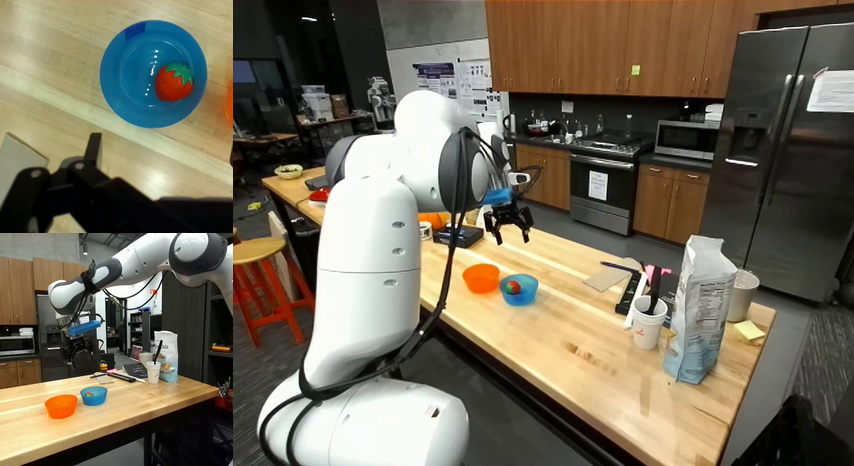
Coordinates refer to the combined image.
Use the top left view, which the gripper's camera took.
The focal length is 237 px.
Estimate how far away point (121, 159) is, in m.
0.355
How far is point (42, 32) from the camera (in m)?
0.328
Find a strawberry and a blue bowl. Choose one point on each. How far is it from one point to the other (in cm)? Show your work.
Strawberry: pixel (171, 86), depth ≈ 26.6 cm
Blue bowl: pixel (137, 80), depth ≈ 31.4 cm
Offset across the image ≈ 3.8 cm
Depth offset = 31.4 - 26.6 = 4.8 cm
Distance = √(offset across the image² + depth offset²) = √(3.8² + 4.8²) = 6.1 cm
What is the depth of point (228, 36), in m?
0.280
